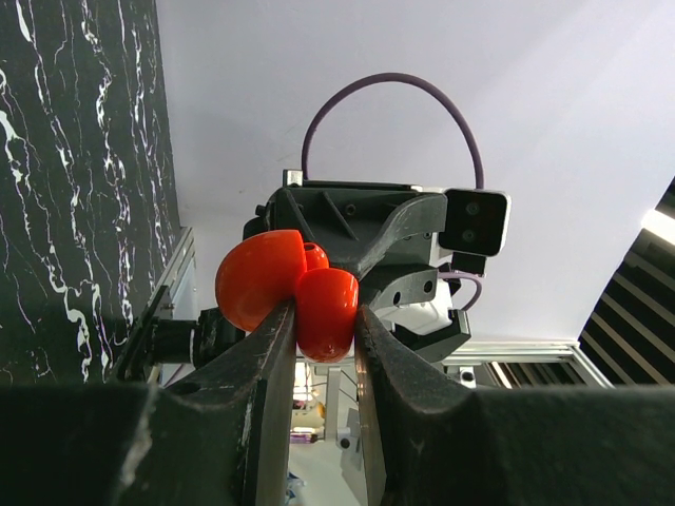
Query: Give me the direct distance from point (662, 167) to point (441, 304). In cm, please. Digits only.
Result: 65.3
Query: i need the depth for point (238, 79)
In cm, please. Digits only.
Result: 66.7
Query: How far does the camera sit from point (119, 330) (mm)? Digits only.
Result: 478
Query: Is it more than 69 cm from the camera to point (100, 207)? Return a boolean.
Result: False
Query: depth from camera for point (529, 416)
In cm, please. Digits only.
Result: 3.4
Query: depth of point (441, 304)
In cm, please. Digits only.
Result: 47.2
